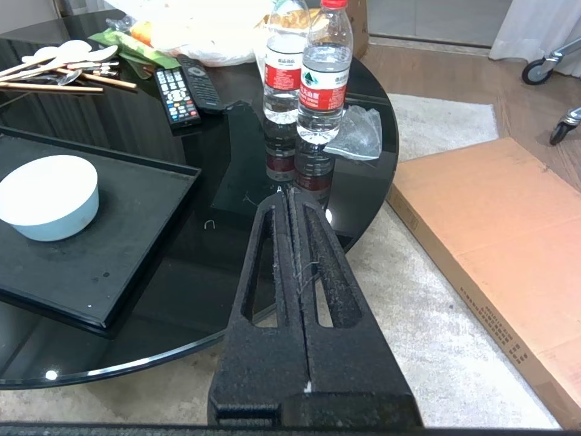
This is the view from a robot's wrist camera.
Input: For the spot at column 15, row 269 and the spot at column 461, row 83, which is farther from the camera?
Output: the spot at column 461, row 83
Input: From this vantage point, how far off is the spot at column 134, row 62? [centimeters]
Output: roughly 76.6 cm
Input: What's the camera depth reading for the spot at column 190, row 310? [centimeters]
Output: roughly 40.6 cm
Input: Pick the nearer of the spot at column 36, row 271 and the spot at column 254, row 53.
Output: the spot at column 36, row 271
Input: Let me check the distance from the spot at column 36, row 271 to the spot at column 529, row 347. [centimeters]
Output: roughly 89.7 cm
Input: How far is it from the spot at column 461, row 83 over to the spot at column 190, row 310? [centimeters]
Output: roughly 171.9 cm
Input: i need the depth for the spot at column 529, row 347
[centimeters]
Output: roughly 82.6 cm
